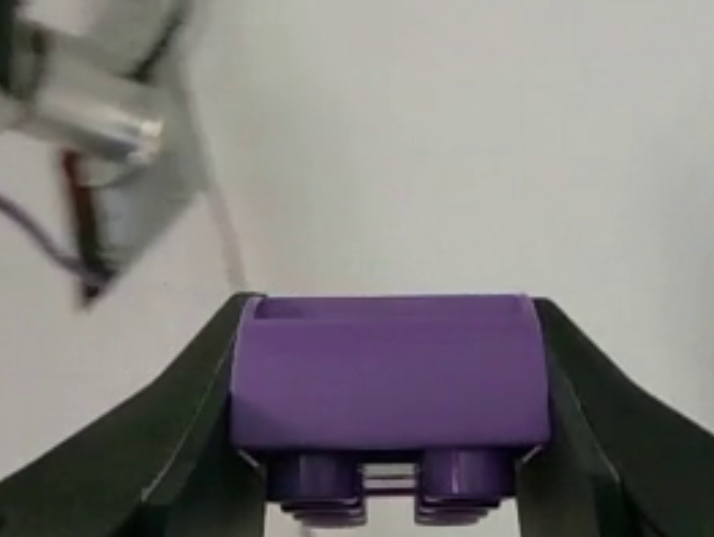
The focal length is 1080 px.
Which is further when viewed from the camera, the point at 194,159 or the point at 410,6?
the point at 194,159

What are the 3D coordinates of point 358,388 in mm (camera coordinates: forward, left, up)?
(115, 0, -12)

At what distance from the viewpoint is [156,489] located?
0.282 ft

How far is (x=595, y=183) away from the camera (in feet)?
1.378

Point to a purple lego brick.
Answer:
(388, 374)

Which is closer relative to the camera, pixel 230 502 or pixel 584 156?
pixel 230 502

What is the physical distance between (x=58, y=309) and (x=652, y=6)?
0.429m

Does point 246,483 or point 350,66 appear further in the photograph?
point 350,66

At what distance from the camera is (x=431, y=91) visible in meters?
0.495

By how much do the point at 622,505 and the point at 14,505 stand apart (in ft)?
0.148

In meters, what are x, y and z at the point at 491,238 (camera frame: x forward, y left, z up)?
(0.452, -0.057, 0.013)

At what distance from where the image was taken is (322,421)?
0.115m

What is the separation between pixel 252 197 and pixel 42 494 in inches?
19.53

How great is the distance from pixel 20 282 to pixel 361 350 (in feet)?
2.154

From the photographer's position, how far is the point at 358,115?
529mm

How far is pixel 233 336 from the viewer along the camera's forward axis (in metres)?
0.127

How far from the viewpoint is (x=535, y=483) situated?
0.386 ft

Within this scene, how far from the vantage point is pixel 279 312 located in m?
0.127
